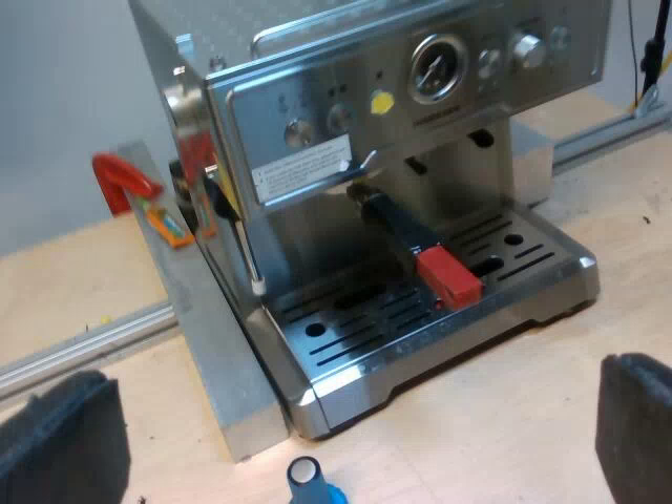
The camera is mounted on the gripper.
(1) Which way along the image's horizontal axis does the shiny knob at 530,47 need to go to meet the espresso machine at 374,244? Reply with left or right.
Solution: left
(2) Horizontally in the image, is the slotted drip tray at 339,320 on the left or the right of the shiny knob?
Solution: left
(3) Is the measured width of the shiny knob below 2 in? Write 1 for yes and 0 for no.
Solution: 1
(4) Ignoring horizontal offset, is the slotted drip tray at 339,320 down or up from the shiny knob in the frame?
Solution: down
